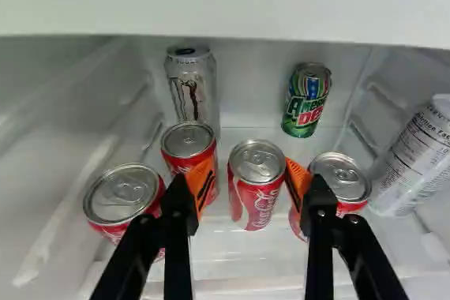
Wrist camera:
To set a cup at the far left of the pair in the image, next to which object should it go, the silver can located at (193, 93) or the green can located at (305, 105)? The silver can
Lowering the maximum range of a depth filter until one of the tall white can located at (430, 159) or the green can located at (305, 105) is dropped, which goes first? The green can
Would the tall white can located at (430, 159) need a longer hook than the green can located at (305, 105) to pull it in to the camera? No
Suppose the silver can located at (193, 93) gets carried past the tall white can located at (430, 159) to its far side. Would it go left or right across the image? Right
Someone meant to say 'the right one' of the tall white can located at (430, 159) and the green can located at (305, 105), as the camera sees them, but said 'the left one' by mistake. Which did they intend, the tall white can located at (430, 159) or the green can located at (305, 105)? The tall white can
